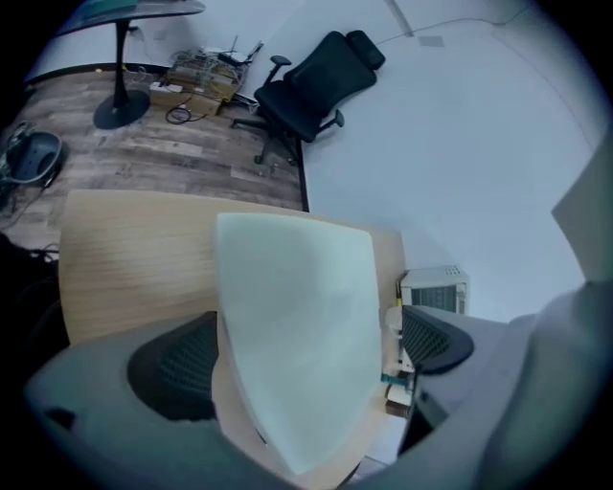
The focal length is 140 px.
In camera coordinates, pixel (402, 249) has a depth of 71.3cm.
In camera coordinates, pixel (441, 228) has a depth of 59.6cm.
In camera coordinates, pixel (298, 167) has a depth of 134.0cm.
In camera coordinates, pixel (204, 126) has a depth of 75.4cm.
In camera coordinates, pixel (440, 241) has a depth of 60.1cm.
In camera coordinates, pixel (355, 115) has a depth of 90.5cm.
